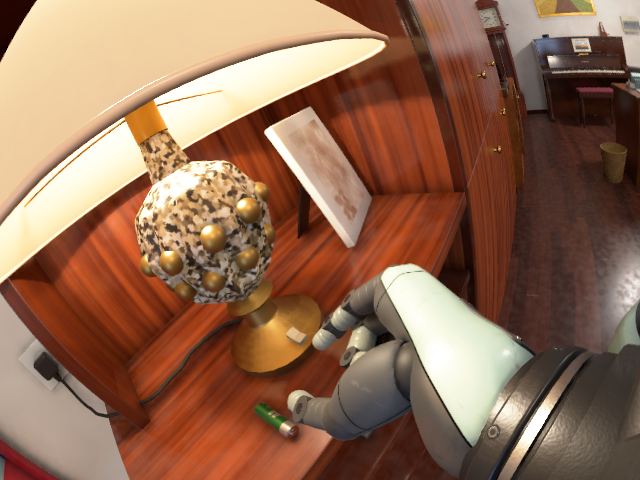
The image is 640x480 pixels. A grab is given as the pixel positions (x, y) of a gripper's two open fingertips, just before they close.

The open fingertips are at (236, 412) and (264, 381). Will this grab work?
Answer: No

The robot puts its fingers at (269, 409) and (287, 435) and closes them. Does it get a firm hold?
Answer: No

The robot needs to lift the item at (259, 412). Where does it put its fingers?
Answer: [[266, 436], [290, 407]]

